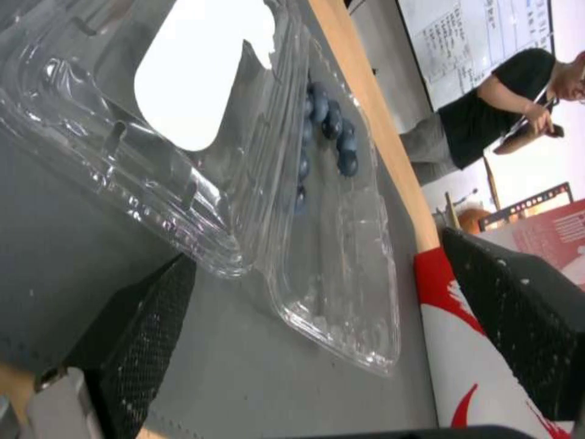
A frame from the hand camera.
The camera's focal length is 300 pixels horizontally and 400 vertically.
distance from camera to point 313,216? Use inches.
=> 9 in
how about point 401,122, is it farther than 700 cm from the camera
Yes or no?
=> no
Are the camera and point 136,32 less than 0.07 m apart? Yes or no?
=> no
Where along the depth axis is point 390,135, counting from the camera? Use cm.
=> 64 cm
